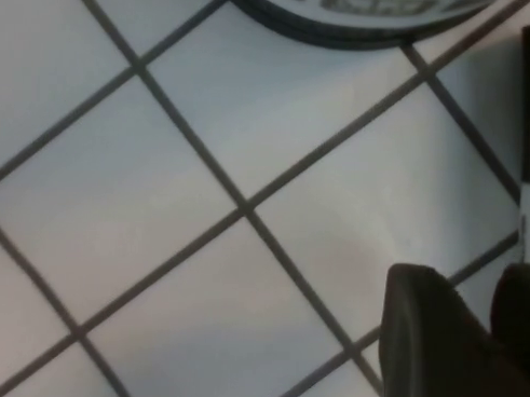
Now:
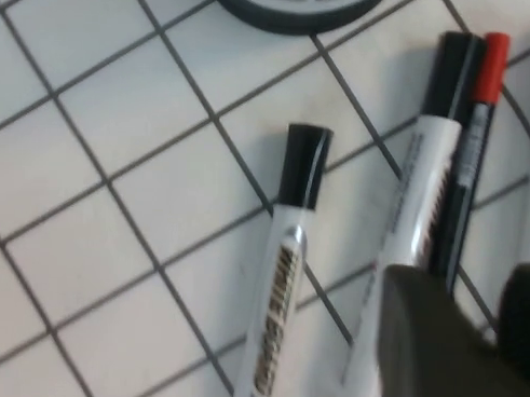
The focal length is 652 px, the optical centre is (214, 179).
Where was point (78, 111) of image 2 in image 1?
[8, 217]
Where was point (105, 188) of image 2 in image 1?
[72, 339]
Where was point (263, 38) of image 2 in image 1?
[313, 56]
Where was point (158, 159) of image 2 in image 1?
[153, 283]
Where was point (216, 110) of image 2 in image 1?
[243, 192]
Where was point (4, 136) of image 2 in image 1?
out of view
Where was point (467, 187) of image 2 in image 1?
out of view
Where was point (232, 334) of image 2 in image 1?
out of view
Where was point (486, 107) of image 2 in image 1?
out of view
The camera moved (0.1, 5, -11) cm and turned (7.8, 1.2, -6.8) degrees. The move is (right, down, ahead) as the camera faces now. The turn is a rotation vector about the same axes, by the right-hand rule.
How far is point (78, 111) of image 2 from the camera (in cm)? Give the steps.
Same point in image 1: (8, 217)
Lens distortion: small
Corrected for the turn = (8, 217) rotated by (-7.8, -1.2, 6.8) degrees = (-19, 281)
Disparity in y = 281 − 111 = 170 px
Pixels from centre = 281 − 179 = 102 px
Depth = (focal length × move down − pixels from centre × move ahead) / disparity = (652 × 5 − 102 × (-11)) / 170 = (3260 − (-1122)) / 170 = 4382 / 170 = 25.8 cm
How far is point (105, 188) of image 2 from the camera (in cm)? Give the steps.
Same point in image 1: (72, 339)
Lens distortion: small
Corrected for the turn = (72, 339) rotated by (-7.8, -1.2, 6.8) degrees = (27, 418)
Disparity in y = 418 − 188 = 230 px
Pixels from centre = 418 − 179 = 239 px
Depth = (focal length × move down − pixels from centre × move ahead) / disparity = (652 × 5 − 239 × (-11)) / 230 = (3260 − (-2629)) / 230 = 5889 / 230 = 25.6 cm
